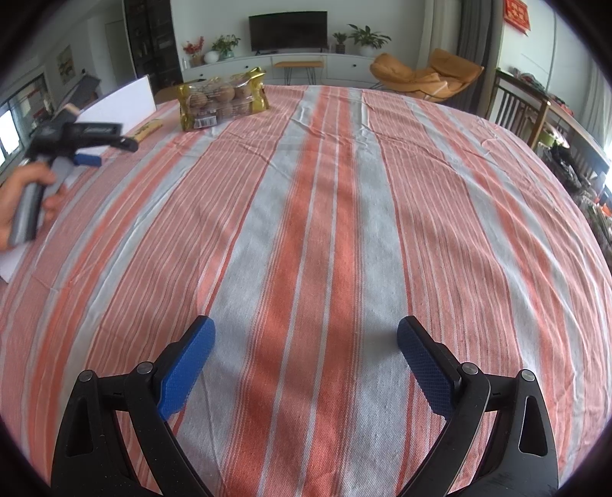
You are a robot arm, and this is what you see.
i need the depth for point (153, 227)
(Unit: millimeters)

About 164 mm.

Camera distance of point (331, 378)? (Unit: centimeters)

About 9.9 cm.

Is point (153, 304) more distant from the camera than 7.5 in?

No.

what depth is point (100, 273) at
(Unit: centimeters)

About 13.6 cm.

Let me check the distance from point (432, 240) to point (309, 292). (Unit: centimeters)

About 9.5 cm.

